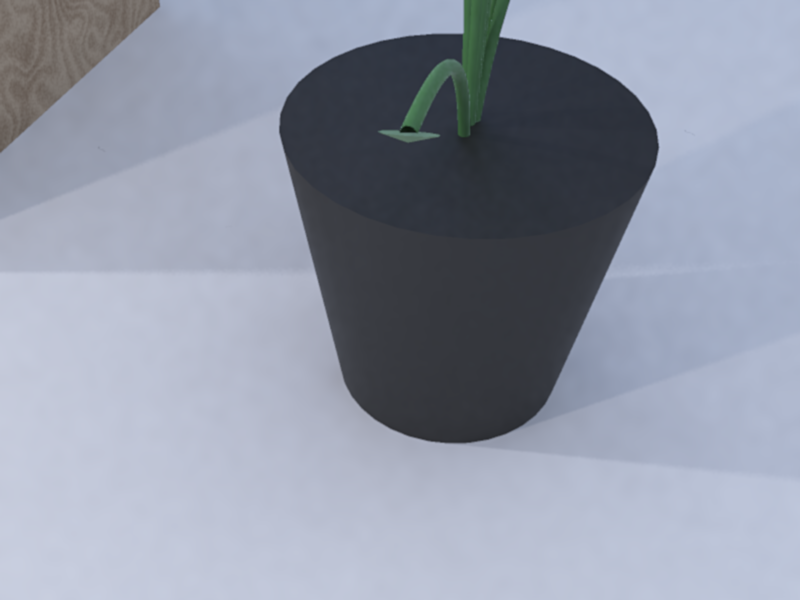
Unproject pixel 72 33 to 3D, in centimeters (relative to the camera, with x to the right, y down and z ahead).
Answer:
(-17.7, -14.4, 54.1)

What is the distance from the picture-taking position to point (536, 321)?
320mm

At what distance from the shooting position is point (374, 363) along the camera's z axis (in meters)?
0.346

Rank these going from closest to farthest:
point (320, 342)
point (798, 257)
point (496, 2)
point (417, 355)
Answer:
point (496, 2) < point (417, 355) < point (320, 342) < point (798, 257)

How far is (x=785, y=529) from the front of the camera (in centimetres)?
34.6

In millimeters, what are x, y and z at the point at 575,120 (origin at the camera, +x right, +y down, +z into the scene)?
(58, -59, 330)

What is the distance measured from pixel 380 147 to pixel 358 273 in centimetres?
4.1

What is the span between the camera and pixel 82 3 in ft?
1.784

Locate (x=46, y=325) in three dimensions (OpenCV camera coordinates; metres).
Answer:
(-0.145, 0.010, 0.411)

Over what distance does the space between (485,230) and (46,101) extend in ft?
1.103

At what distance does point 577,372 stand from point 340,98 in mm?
147

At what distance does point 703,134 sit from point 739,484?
0.236 m

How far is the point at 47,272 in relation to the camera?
0.436 metres

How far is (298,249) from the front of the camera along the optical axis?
452mm

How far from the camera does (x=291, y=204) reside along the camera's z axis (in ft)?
1.565

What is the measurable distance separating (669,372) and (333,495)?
0.146m

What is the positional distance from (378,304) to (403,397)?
1.93 inches

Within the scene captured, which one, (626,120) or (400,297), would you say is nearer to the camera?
(400,297)

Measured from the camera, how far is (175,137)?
20.37 inches

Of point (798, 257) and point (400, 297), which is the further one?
point (798, 257)

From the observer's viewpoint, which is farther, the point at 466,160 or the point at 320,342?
the point at 320,342

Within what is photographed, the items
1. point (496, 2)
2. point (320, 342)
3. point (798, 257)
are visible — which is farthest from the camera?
point (798, 257)

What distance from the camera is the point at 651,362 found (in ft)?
1.327
